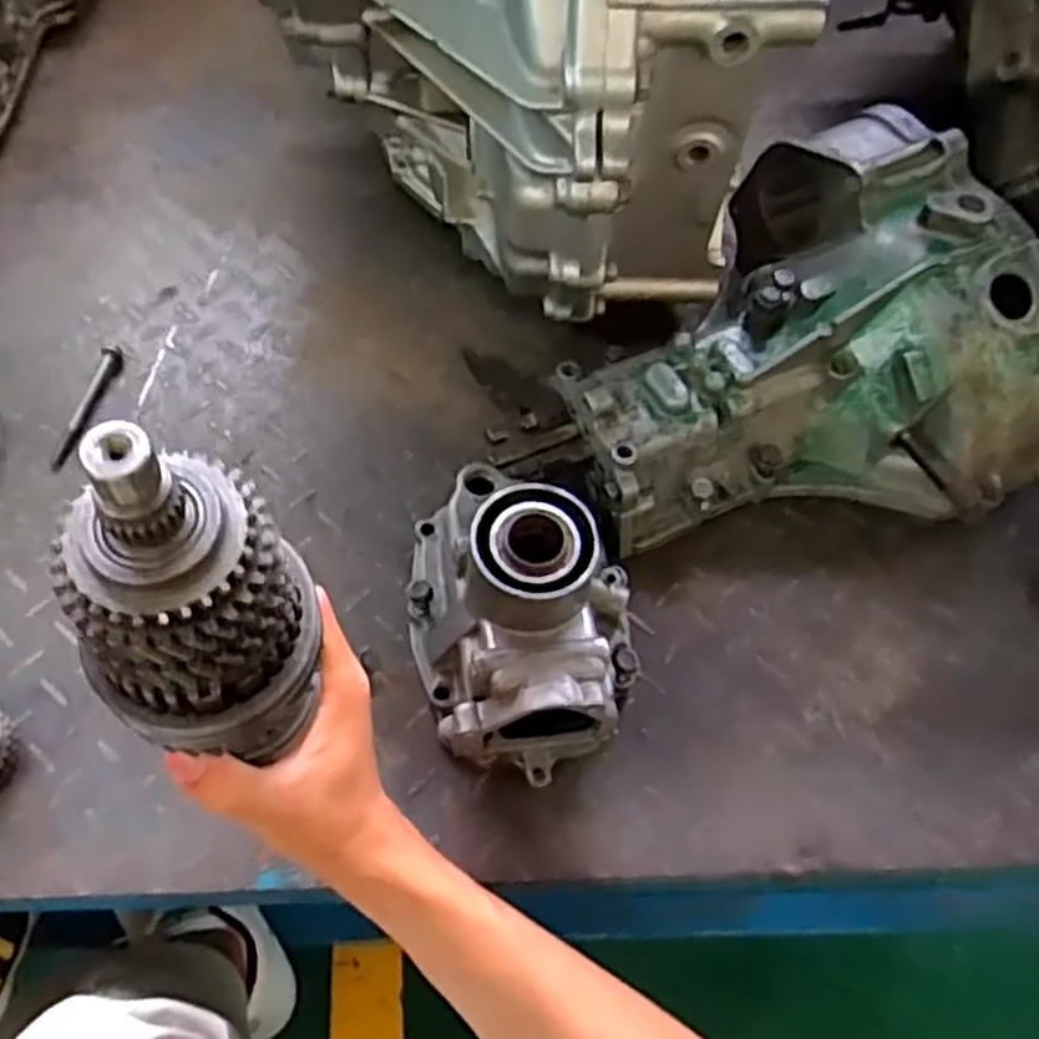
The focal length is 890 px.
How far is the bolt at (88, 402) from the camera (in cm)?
63.9
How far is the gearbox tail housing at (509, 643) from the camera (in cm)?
50.2
